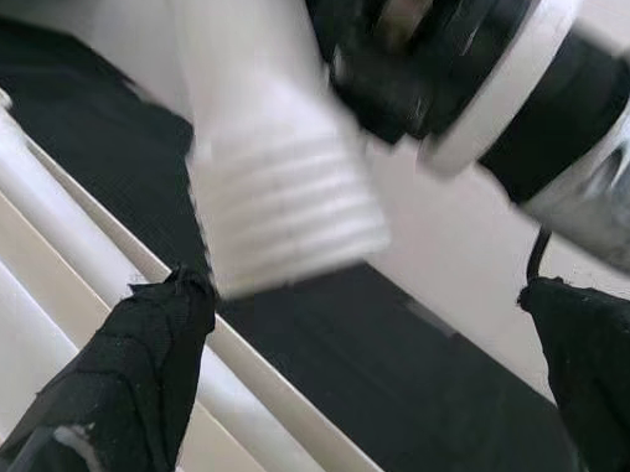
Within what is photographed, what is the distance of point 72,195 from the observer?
296 millimetres

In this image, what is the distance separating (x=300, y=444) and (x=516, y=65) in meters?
0.190

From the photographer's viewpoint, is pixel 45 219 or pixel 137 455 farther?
pixel 45 219

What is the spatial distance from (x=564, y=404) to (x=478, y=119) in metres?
0.060

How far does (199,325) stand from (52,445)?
36 mm

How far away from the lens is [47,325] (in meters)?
0.238

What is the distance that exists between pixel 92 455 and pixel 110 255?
0.738 ft

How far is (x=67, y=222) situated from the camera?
28.2 cm

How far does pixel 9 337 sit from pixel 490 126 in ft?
0.708

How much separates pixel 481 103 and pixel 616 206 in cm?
5.5

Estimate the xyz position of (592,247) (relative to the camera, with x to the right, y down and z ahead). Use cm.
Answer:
(8.2, 0.3, 14.6)

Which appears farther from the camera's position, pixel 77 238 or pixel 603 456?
pixel 77 238

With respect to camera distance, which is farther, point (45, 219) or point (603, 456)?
point (45, 219)

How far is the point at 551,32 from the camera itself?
0.095 meters

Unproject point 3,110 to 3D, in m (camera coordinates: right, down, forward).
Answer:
(-0.203, -0.082, 0.335)

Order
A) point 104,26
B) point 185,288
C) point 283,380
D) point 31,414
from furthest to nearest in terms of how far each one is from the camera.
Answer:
point 104,26
point 283,380
point 185,288
point 31,414

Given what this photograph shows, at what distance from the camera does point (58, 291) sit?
257mm

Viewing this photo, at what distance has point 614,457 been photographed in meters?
0.073

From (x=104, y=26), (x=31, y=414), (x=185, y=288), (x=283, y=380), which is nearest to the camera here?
(x=31, y=414)

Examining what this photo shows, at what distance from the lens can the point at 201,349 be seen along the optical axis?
92 mm

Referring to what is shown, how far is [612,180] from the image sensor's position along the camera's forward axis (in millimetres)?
126

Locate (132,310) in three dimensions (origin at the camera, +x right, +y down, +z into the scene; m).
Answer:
(-0.029, 0.012, 0.080)

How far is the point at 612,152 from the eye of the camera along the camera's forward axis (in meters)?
0.123
